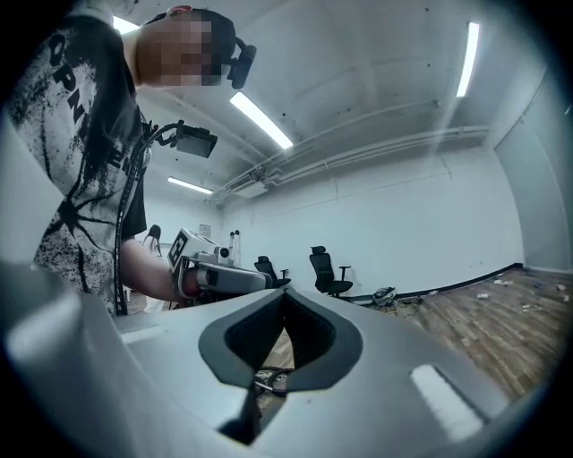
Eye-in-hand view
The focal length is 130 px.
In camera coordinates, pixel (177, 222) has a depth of 3.7m.
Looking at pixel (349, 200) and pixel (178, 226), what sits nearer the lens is pixel (349, 200).
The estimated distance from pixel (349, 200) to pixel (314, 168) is 1.0m.
